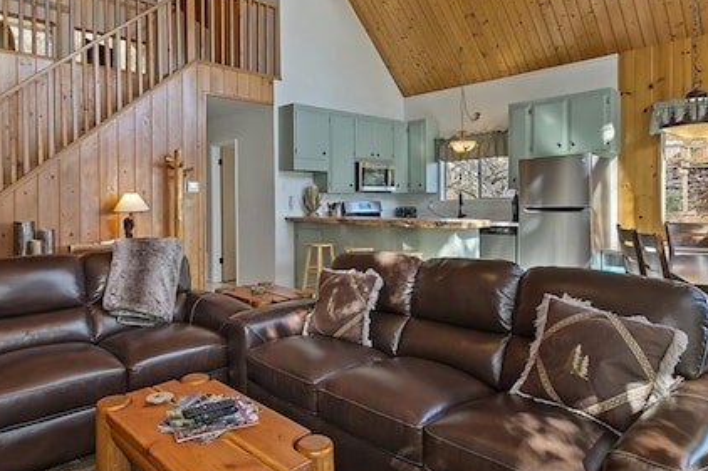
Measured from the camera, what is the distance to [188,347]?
274cm

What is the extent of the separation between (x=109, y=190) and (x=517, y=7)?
510cm

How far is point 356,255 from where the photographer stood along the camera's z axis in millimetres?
3100

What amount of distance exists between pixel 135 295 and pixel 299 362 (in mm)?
1263

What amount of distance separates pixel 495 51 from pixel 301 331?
17.2 feet

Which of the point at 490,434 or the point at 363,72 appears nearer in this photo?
the point at 490,434

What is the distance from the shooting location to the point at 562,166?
5625 mm

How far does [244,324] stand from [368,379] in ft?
2.94

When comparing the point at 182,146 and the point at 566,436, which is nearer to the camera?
the point at 566,436

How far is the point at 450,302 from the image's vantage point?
254 centimetres

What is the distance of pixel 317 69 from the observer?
6712 mm

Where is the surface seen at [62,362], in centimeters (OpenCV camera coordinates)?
(-139, 60, 237)

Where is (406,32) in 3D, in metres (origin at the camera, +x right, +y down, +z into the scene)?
(0.75, -2.93, 6.99)

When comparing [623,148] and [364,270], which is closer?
[364,270]

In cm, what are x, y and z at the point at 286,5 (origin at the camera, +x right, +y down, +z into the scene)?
(-90, -303, 634)

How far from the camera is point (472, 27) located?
253 inches

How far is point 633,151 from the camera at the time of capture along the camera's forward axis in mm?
5744

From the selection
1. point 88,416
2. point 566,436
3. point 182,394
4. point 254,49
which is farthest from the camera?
point 254,49

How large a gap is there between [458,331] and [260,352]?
1013 mm

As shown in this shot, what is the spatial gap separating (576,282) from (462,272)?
56 centimetres

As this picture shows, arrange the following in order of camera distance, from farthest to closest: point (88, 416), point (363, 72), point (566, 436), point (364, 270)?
point (363, 72), point (364, 270), point (88, 416), point (566, 436)

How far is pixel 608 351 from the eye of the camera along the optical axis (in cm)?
186

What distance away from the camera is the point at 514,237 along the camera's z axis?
613cm
